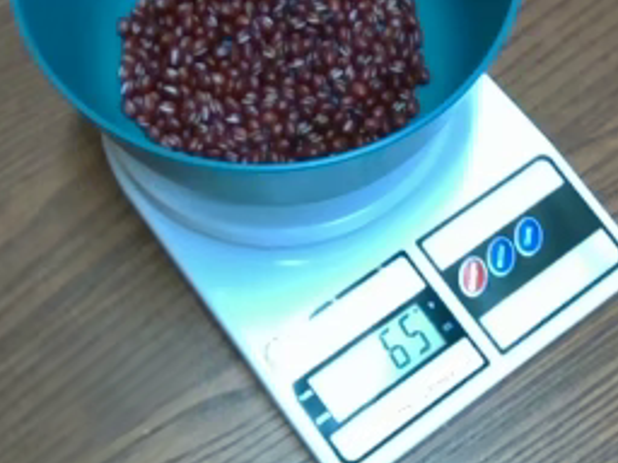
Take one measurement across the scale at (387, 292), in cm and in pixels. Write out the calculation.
Physical span ≈ 15.1 cm
Opposite edges: (221, 323), (519, 110)
Span in pixels = sqrt((519 - 221)^2 + (323 - 110)^2) = 366 px
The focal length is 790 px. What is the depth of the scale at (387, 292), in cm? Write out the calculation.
Depth = focal length * physical span / span in pixels = 790 * 15.1 / 366 = 32.6 cm
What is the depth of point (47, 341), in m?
0.315
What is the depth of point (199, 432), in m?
0.305
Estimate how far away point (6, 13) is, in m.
0.366
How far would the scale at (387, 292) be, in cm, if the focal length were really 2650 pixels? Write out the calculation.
Depth = focal length * physical span / span in pixels = 2650 * 15.1 / 366 = 109.3 cm
